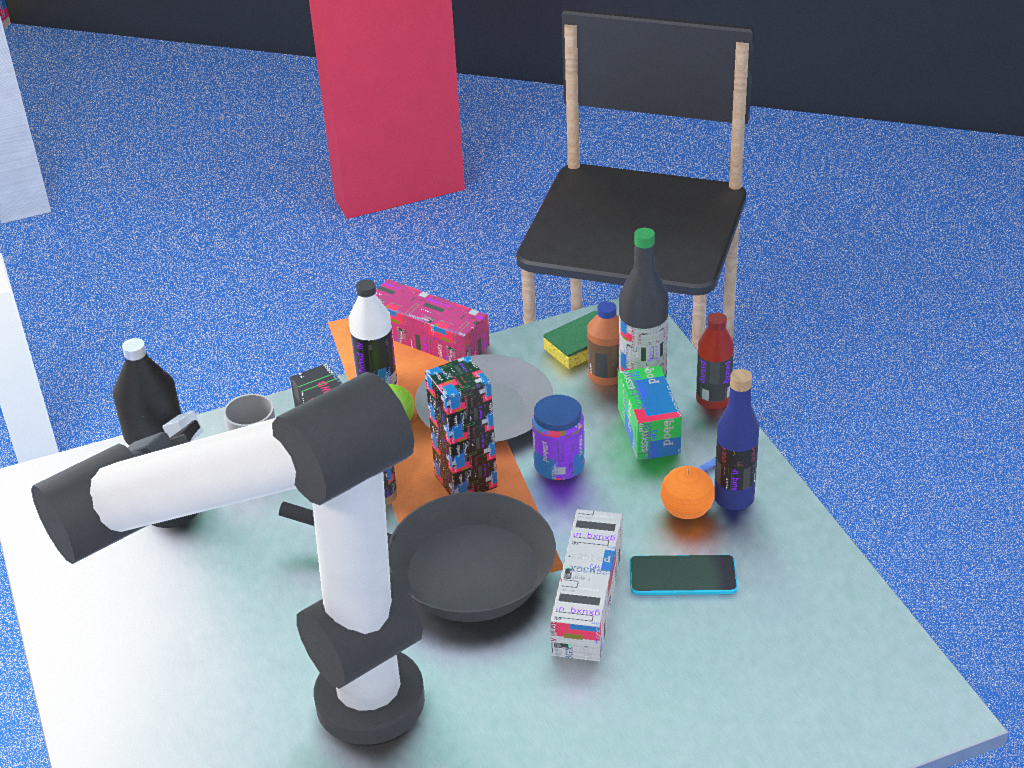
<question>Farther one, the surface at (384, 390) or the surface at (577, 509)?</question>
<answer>the surface at (577, 509)</answer>
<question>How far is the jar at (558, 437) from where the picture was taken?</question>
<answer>about 2.42m</answer>
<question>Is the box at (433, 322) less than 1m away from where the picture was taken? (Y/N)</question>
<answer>N</answer>
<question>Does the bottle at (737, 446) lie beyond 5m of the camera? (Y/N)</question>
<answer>N</answer>
